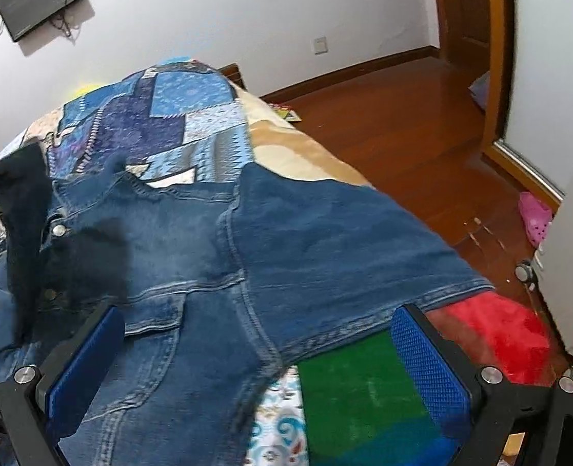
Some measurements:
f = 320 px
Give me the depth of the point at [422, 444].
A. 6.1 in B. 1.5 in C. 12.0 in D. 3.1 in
A
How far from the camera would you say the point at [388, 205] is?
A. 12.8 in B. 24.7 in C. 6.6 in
A
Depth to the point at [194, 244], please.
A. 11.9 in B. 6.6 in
A
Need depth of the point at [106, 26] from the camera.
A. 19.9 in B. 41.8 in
B
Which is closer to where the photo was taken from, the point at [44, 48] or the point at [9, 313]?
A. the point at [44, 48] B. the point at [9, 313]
B
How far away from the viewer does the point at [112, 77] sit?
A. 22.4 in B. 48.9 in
B
